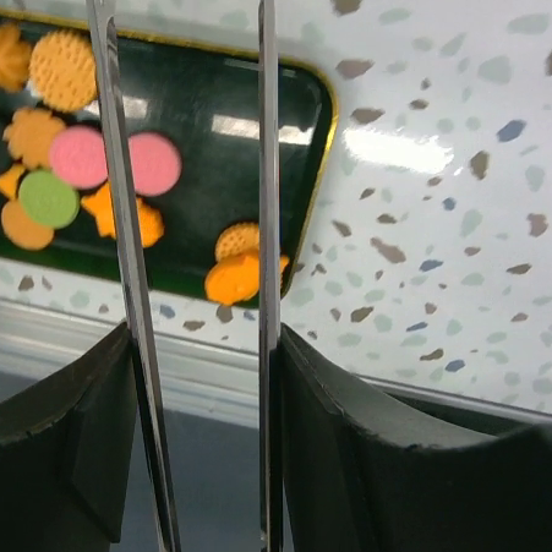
Query: If this photo were mirrored left to right, would the orange cookie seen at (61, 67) end up on the left half?
Result: No.
Query: Measured horizontally, which side edge of the photo is a longer distance from the orange cookie: left or right?
Result: Right.
